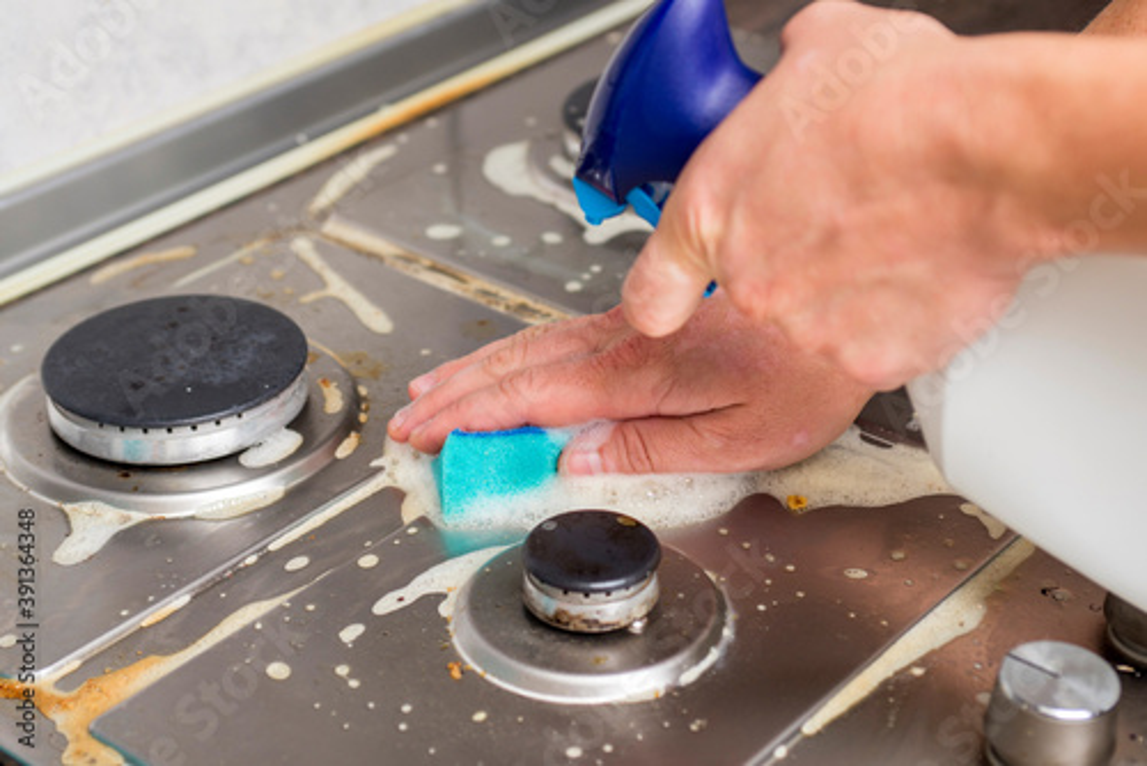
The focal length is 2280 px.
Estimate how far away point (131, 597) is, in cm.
77.8
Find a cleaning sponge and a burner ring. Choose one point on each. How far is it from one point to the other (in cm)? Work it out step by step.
Cleaning sponge: pixel (494, 466), depth: about 81.1 cm
Burner ring: pixel (180, 436), depth: about 82.3 cm
Offset in the image plane: about 11.5 cm
Depth offset = 82.3 - 81.1 = 1.2 cm
Straight-line distance = sqrt(offset in the image plane^2 + depth offset^2) = sqrt(11.5^2 + 1.2^2) = 11.6 cm
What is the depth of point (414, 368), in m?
0.899
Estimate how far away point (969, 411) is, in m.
0.723
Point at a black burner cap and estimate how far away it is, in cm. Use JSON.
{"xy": [175, 361], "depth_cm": 85.1}
